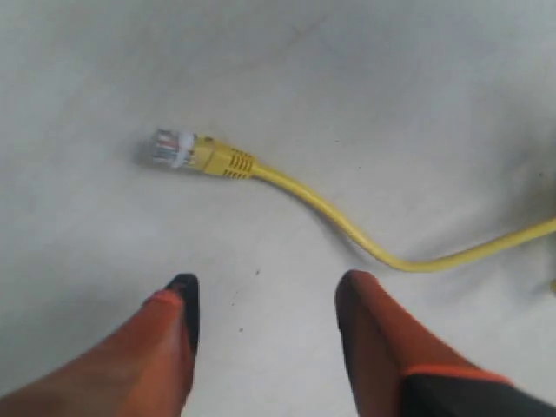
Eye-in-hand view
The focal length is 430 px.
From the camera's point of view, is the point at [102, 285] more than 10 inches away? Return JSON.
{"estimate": false}
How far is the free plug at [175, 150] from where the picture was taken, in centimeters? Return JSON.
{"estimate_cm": 14.6}
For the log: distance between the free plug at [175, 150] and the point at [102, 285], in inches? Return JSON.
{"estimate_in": 2.9}
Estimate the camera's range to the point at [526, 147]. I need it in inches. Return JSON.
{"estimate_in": 8.0}
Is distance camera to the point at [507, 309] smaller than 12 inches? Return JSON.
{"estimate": true}
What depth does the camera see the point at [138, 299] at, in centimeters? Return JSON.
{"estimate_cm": 18.3}
